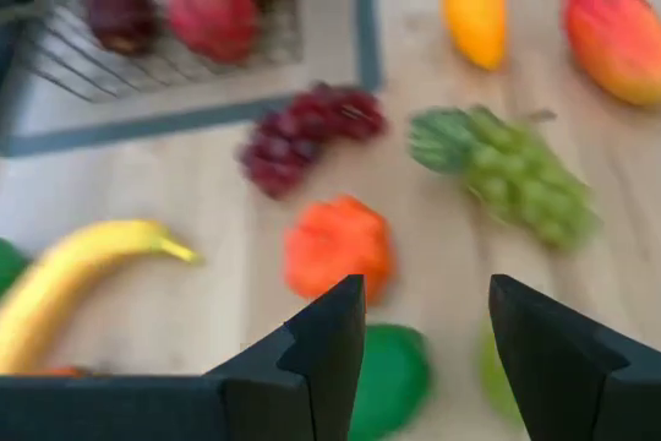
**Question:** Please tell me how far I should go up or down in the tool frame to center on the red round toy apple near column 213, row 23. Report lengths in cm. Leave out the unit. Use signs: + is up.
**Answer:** 10.5

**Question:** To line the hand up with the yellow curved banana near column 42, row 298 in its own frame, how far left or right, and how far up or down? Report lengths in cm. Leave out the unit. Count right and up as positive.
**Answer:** -27.7, -10.0

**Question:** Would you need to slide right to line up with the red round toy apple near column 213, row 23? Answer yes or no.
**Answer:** No.

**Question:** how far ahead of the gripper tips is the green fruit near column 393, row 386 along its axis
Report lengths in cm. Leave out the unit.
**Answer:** 8.0

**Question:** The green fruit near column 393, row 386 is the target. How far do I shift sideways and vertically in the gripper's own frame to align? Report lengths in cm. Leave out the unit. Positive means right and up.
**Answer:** -0.8, -10.5

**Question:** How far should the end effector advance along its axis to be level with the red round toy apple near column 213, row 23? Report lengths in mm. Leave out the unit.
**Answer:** 303

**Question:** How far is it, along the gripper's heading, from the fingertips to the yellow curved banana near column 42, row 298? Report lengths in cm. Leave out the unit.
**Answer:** 16.5

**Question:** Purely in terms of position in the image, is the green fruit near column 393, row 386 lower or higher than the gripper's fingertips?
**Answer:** Lower.

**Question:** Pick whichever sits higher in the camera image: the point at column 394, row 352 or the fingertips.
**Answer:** The fingertips.

